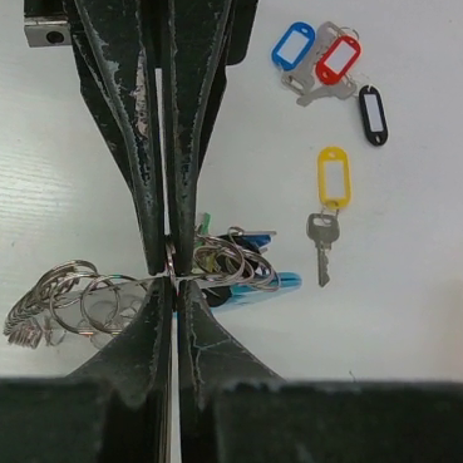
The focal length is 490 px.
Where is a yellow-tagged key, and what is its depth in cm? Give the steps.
Location: (331, 162)
Opposite edges: (319, 178), (350, 178)
Size in the image = 350 - 319 = 31 px
Physical size: about 2.4 cm
Distance from the camera = focal length * physical size / size in the image = 490 * 2.4 / 31 = 37.9 cm
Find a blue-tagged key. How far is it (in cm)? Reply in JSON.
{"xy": [292, 47], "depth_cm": 37.6}
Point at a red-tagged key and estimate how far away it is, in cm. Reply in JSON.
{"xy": [343, 53], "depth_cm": 38.6}
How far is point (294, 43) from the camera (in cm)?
37.8
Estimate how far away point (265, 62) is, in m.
0.372
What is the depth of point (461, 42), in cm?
41.7
